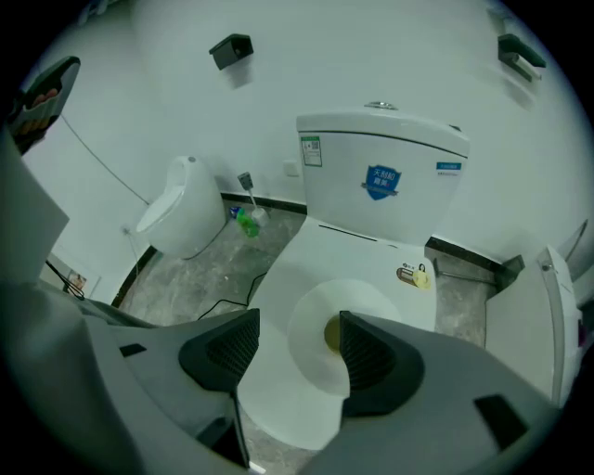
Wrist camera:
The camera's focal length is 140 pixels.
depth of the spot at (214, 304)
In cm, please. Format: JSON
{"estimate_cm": 69}

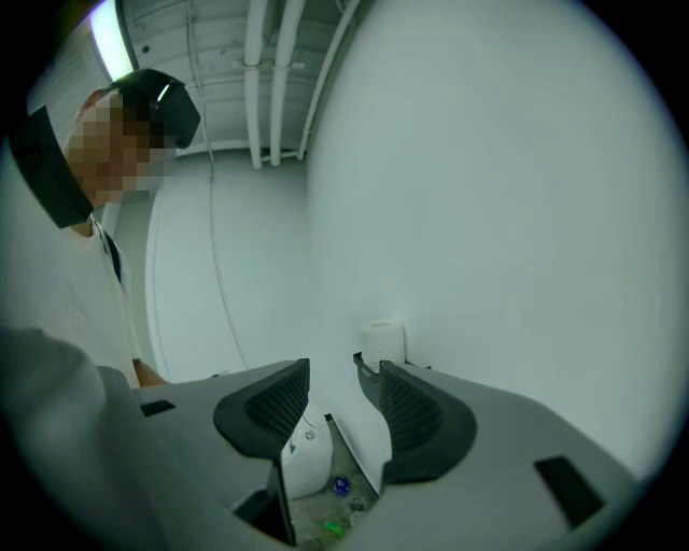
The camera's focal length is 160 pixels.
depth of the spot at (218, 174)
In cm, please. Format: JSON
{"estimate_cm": 86}

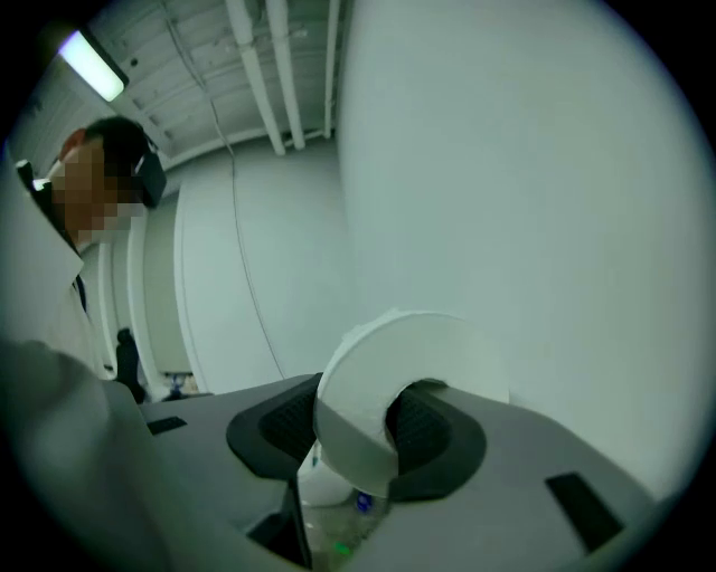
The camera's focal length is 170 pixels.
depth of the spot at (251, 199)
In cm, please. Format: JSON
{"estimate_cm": 101}

